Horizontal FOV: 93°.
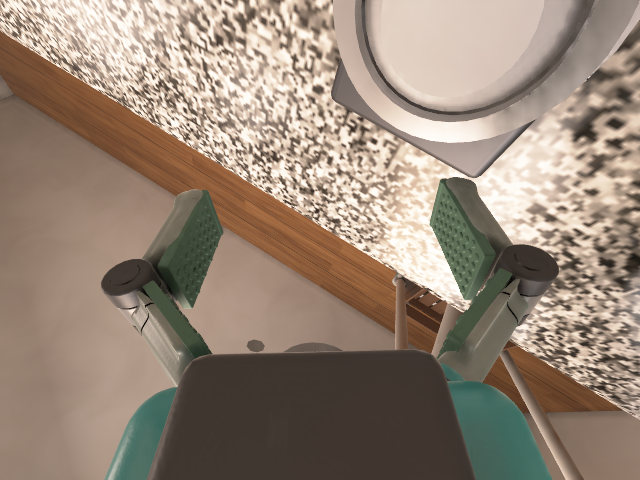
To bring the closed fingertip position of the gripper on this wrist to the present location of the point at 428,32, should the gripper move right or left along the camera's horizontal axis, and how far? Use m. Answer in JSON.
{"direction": "right", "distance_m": 0.023}

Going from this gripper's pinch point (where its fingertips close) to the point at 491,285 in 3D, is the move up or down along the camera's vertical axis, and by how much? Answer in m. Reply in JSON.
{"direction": "down", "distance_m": 0.028}

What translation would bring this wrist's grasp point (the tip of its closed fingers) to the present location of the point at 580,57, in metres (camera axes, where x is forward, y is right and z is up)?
(-0.075, 0.050, 0.021)

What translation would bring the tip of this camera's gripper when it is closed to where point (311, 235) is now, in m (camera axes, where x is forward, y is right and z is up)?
(1.907, -0.059, 0.015)

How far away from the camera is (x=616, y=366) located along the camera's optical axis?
21.8 centimetres

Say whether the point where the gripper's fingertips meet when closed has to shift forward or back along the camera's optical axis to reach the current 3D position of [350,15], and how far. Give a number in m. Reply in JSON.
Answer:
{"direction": "back", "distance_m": 0.060}

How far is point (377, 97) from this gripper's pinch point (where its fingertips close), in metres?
0.057

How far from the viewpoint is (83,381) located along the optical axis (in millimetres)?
1877

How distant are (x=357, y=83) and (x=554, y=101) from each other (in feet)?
0.157

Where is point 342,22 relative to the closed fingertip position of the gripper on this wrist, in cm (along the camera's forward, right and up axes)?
(-5.8, 0.4, 4.1)

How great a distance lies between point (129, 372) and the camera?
1.952 m

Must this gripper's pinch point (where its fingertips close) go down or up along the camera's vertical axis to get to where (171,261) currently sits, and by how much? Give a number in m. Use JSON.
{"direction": "down", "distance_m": 0.022}

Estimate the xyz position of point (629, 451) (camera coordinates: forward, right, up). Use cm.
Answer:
(160.1, 162.5, -111.1)

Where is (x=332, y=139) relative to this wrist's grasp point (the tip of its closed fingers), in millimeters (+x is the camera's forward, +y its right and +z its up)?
(64, 6, 51)

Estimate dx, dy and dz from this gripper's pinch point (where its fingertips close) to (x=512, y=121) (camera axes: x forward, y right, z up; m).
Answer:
(-0.061, 0.046, 0.014)

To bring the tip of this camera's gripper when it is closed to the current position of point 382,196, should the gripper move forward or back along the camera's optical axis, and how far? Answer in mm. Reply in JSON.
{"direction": "forward", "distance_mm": 78}

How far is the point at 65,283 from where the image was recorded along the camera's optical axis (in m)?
2.131

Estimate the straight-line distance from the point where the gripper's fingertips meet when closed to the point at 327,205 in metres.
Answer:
0.115
